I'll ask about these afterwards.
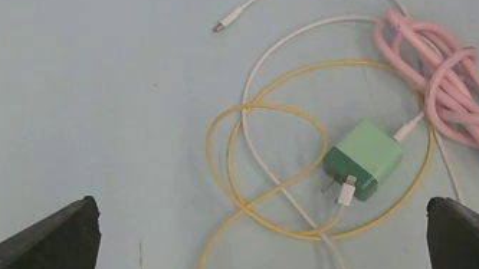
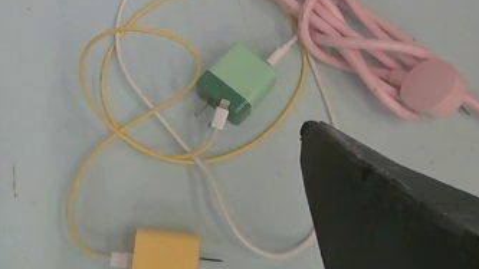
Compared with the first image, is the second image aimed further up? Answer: no
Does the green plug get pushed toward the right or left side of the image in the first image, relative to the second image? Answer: right
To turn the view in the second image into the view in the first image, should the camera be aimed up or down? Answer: up
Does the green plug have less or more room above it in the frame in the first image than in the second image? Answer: more
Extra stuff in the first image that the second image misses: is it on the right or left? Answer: left
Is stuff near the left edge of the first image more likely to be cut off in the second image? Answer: yes
